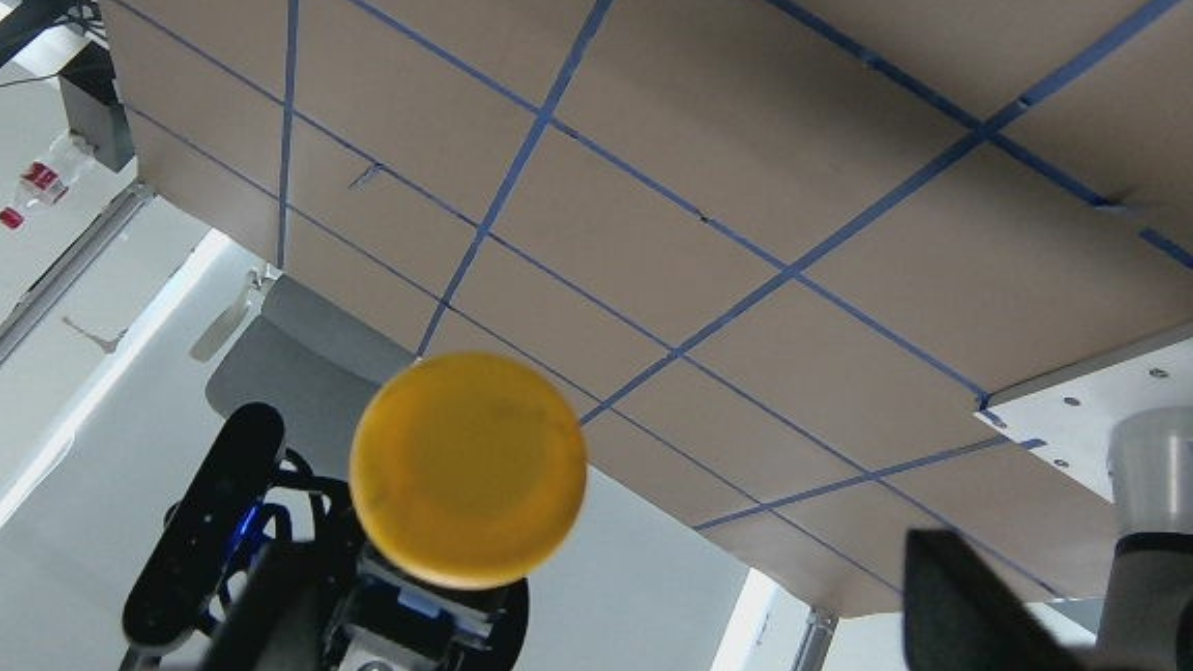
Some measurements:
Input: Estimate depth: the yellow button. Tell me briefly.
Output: The yellow button lies at roughly 16.1 centimeters from the camera.
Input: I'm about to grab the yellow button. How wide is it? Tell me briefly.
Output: The estimated width of the yellow button is 3.9 centimeters.
